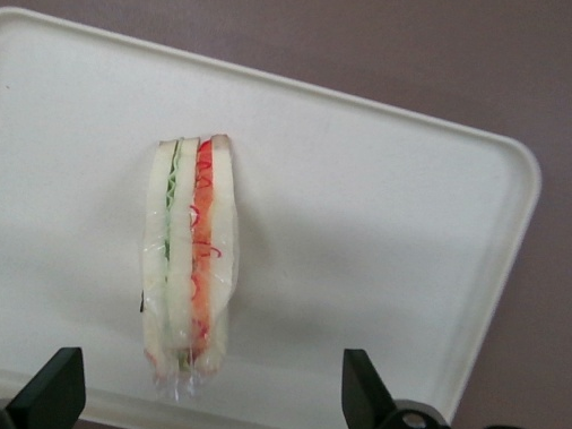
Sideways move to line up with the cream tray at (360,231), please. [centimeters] right: 8.9 centimeters
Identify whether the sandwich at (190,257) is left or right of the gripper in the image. left
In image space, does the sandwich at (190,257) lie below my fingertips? no
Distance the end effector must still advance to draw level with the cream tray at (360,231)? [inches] 5.7 inches
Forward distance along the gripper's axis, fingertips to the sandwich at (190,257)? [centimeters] 7.3 centimeters
